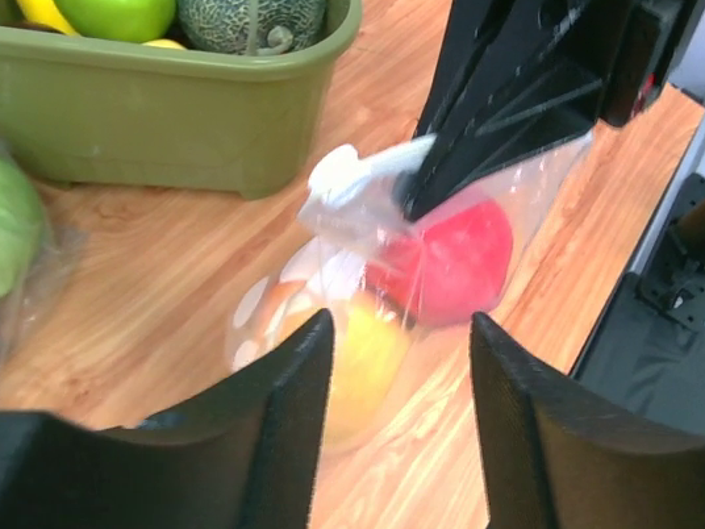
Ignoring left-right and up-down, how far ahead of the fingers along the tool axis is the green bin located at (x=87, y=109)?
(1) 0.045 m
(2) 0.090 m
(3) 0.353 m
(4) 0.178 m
4

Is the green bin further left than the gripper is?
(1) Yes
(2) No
1

